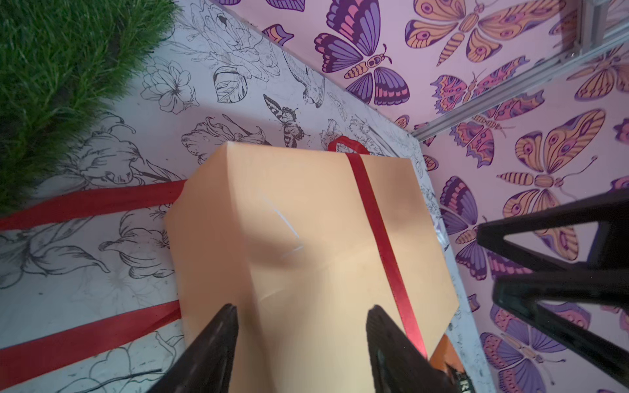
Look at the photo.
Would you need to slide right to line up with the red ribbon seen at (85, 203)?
no

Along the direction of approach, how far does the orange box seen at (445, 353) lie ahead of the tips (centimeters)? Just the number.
10.4

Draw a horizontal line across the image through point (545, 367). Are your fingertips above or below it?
above

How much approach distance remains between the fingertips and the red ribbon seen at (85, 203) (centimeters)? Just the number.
8.4

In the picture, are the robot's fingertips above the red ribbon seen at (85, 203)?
no

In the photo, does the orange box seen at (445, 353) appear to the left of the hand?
no

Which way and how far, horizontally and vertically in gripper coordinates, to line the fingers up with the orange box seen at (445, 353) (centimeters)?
right: 18.3 and down: 21.5

